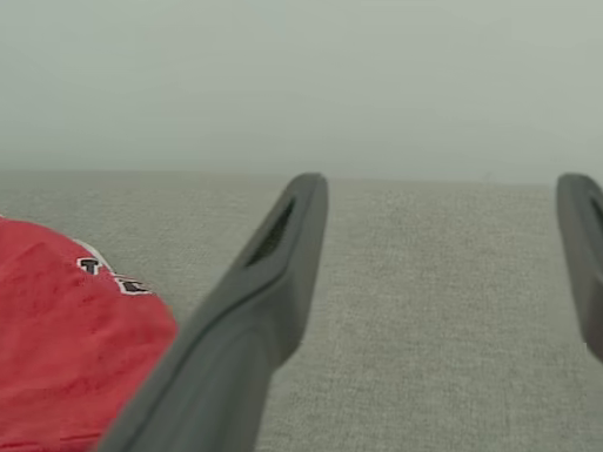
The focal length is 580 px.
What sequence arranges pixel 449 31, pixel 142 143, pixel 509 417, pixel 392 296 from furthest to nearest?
pixel 142 143
pixel 449 31
pixel 392 296
pixel 509 417

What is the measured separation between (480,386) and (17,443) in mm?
196

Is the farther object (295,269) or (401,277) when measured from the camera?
(401,277)

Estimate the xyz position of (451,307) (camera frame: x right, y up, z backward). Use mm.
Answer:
(89, -49, -338)

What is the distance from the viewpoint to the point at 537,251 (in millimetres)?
372

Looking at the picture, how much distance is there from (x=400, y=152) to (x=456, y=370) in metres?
0.40

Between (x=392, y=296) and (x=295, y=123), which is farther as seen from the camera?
(x=295, y=123)

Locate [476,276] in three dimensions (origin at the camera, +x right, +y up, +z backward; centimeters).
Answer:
(11.0, -3.3, -35.6)

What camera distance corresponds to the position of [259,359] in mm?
83

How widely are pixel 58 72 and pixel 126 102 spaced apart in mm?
86

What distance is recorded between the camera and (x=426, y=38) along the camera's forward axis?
0.58 m

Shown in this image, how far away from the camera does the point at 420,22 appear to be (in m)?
0.57

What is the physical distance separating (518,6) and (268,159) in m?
0.34

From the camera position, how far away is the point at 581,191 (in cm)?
9.2

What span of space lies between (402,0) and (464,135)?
6.56 inches

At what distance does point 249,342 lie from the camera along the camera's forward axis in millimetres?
82

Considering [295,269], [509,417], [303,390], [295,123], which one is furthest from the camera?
[295,123]

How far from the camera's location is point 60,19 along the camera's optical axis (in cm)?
69.3

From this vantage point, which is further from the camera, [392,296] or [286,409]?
[392,296]

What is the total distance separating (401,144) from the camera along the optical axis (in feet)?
2.15

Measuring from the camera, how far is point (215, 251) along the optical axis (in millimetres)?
418

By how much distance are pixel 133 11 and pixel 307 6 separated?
198 millimetres

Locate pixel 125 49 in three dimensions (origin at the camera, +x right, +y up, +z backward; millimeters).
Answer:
(-198, 203, -689)
